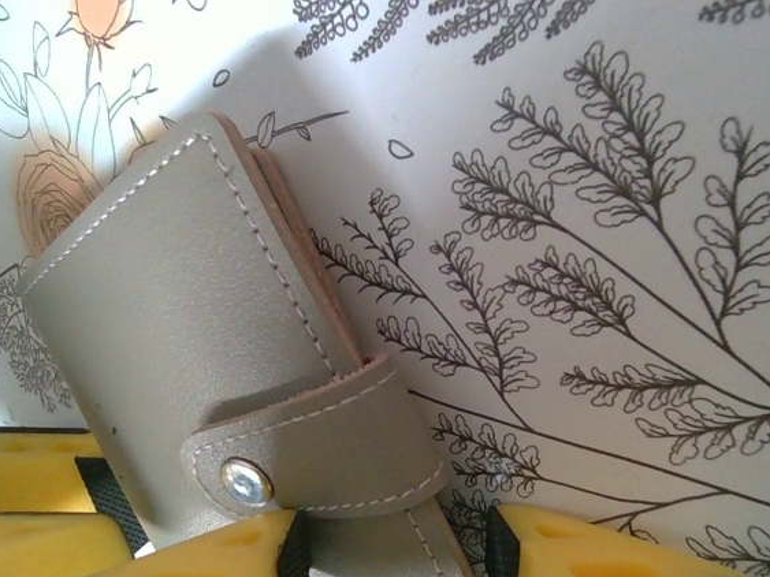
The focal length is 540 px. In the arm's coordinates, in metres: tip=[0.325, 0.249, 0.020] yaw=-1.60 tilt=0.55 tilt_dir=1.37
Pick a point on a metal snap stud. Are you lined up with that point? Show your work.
Metal snap stud: pixel (246, 483)
Where the gripper would land: (399, 529)
Offset right in the image: about -0.021 m
Offset up in the image: about 0.010 m
Image right, in the arm's axes = (cos(yaw), sin(yaw)) = (cos(-1.60), sin(-1.60)) = (-0.029, -1.000)
Image up, in the arm's axes = (-sin(yaw), cos(yaw)) = (1.000, -0.029)
Move = offset right * image right + offset up * image up = -0.021 * (-0.029, -1.000) + 0.010 * (1.000, -0.029) = (0.011, 0.021) m
Target = tip + move = (0.325, 0.249) + (0.011, 0.021) = (0.336, 0.270) m
Length of the move = sqrt(0.011^2 + 0.021^2) = 0.024 m
Lined up (within 0.02 m)? 0.024 >= 0.02, so no
